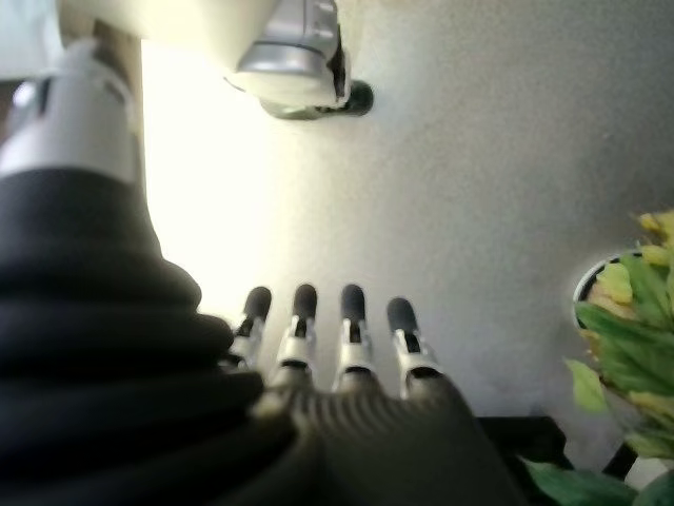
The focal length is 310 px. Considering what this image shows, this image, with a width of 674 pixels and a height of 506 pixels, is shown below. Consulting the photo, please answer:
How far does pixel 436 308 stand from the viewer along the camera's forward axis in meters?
0.609

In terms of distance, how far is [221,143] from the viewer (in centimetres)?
53.3

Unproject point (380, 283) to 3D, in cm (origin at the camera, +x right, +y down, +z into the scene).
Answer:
(13.5, 5.5, 60.2)

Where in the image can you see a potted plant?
[627,337]

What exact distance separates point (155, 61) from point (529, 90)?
22.74 inches

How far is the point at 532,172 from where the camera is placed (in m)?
0.513

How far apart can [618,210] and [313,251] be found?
511mm

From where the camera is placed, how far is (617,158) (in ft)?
1.612

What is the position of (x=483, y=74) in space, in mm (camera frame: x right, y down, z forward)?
(263, -272, 479)

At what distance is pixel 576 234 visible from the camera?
534 mm

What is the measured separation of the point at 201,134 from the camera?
527 mm

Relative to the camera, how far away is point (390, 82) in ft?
1.612

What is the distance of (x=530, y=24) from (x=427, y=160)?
0.230 m

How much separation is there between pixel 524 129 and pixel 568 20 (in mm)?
154

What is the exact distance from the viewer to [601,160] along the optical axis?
0.495m
